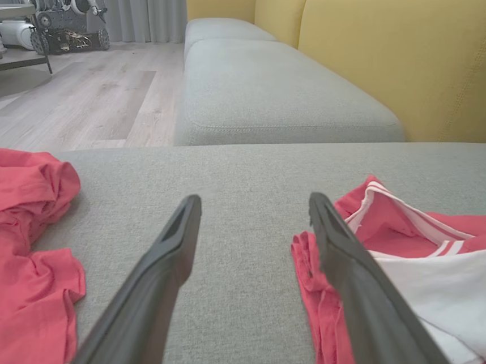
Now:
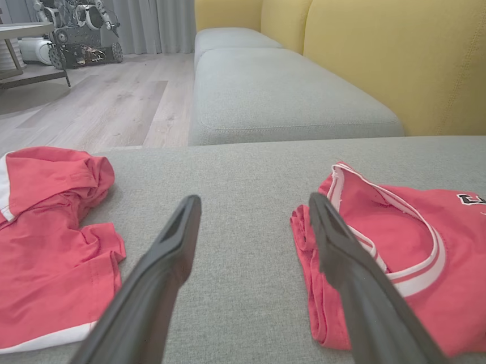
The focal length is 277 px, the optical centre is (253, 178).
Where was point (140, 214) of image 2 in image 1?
[109, 234]
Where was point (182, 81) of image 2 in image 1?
[171, 72]
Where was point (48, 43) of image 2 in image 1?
[30, 26]
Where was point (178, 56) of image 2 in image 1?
[168, 45]
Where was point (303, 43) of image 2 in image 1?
[298, 37]
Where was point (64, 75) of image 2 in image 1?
[45, 61]
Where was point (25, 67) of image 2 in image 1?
[5, 51]
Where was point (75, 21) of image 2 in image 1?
[59, 5]
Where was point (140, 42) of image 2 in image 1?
[129, 30]
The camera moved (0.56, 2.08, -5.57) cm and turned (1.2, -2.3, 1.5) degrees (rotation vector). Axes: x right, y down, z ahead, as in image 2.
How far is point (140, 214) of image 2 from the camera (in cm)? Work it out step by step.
Match in image 1: (109, 234)
Lens distortion: small
Corrected for the turn = (109, 234) rotated by (-1.2, 2.3, -1.5) degrees = (124, 242)
Disparity in y = 242 − 214 = 28 px
Pixels from centre = 242 − 178 = 64 px
Depth = (focal length × move down − pixels from centre × move ahead) ÷ disparity = (277 × 2.08 − 64 × (-5.57)) ÷ 28 = (576.16 − (-356.48)) ÷ 28 = 932.64 ÷ 28 = 33.3 cm
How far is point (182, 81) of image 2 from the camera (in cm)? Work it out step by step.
Match in image 1: (171, 72)
Lens distortion: small
Corrected for the turn = (171, 72) rotated by (-1.2, 2.3, -1.5) degrees = (181, 82)
Disparity in x = 181 − 182 = -1 px, too small to triangulate
Depth by eye ≈ 233.5 cm
